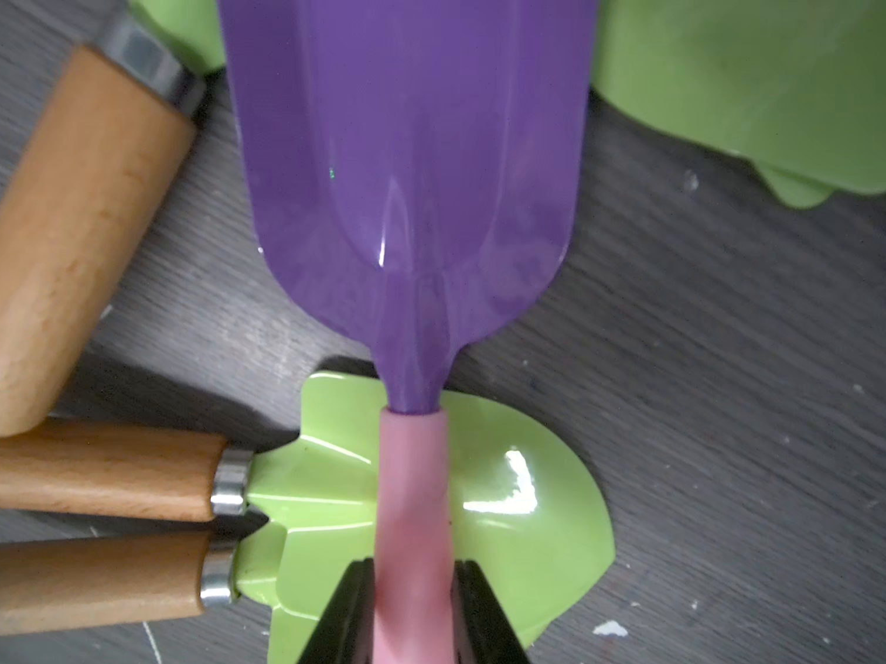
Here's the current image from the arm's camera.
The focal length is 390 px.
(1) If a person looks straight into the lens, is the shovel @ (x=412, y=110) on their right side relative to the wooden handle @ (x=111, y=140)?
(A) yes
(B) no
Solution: (B)
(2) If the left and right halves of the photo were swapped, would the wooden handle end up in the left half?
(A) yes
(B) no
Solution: (B)
